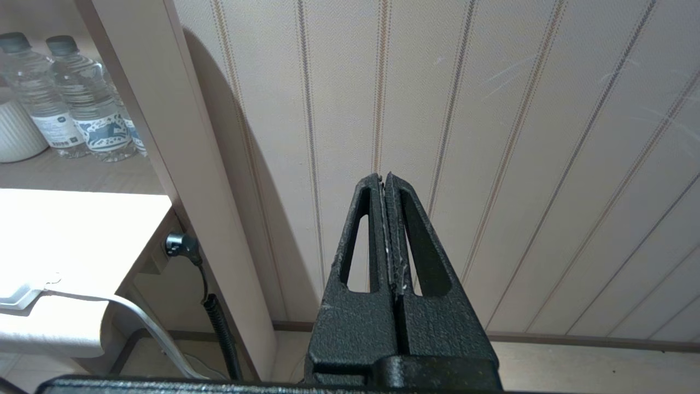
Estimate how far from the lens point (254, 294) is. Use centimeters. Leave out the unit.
84.4
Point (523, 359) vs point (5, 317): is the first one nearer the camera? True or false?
false
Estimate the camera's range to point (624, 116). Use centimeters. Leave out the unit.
53.3
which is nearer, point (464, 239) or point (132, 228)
point (132, 228)
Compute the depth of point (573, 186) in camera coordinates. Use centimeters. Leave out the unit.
62.4
